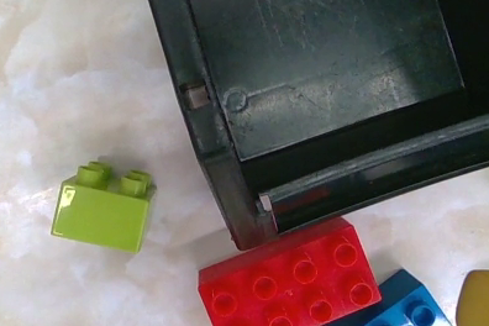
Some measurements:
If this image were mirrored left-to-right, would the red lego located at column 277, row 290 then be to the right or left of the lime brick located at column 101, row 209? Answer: left
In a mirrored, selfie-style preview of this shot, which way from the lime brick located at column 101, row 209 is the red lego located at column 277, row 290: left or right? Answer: left
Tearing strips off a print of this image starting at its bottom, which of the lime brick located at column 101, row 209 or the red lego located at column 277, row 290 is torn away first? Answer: the red lego
